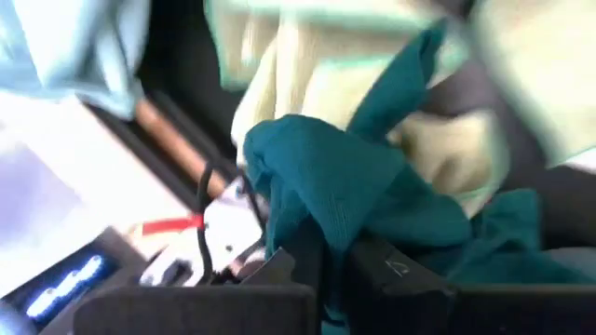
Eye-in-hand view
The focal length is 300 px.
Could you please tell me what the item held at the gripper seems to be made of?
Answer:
Soft fabric
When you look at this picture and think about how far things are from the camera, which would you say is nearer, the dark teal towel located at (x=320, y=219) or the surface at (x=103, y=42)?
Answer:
The dark teal towel located at (x=320, y=219)
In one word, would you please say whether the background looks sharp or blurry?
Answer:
Blurry
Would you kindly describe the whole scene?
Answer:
A dark gripper at the bottom edge is next to a bunched teal cloth. Behind it are pale yellow cloths with light green edges and a light blue cloth, all on or near a dark surface. On the left there are also a brown rod-like item, a dark cord, a white and red item, and a dark object with a glowing blue-white light.
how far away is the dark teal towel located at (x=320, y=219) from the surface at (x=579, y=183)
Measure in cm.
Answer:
Roughly 24.9 centimeters
